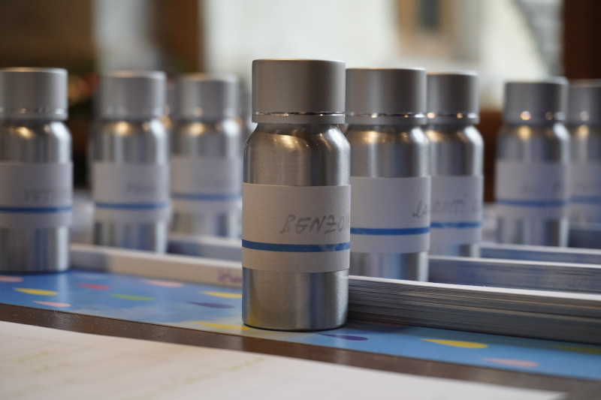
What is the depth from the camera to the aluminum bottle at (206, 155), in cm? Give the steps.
Edges: (209, 74), (204, 235)
True size across the line of sight: about 8.1 cm
Size in the image = sqrt((209 - 204)^2 + (235 - 74)^2) = 161 px
Focal length: about 1250 px
Depth = focal length * true size / size in the image = 1250 * 8.1 / 161 = 62.9 cm
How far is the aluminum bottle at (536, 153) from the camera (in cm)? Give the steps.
Edges: (535, 81), (530, 244)
True size across the line of sight: about 8.2 cm
Size in the image = sqrt((535 - 530)^2 + (244 - 81)^2) = 163 px
Depth = focal length * true size / size in the image = 1250 * 8.2 / 163 = 62.9 cm
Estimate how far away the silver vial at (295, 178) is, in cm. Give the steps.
Edges: (297, 58), (295, 330)
True size across the line of sight: about 9.2 cm
Size in the image = sqrt((297 - 295)^2 + (330 - 58)^2) = 272 px
Depth = focal length * true size / size in the image = 1250 * 9.2 / 272 = 42.3 cm
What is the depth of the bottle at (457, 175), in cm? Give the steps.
Edges: (454, 72), (454, 255)
True size across the line of sight: about 7.9 cm
Size in the image = 255 - 72 = 183 px
Depth = focal length * true size / size in the image = 1250 * 7.9 / 183 = 54.0 cm
